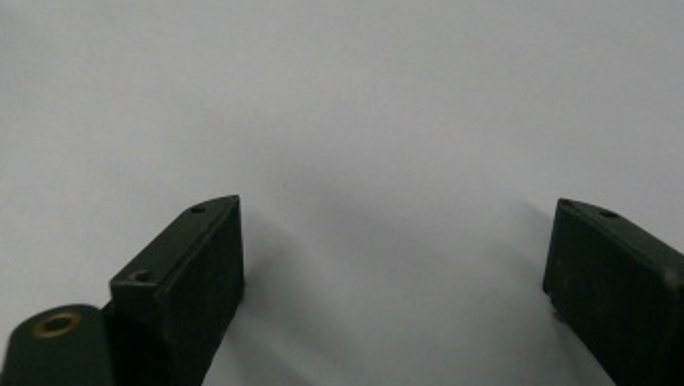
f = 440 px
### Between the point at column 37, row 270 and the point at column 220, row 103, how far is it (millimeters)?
Looks like 64 millimeters.

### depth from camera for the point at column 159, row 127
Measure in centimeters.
Around 12.8 centimeters.

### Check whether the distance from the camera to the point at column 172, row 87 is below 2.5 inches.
no

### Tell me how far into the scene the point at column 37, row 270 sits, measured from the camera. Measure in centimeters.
It's roughly 10.7 centimeters from the lens.

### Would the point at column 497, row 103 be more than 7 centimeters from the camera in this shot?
yes

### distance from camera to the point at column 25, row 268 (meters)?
Around 0.107 meters.

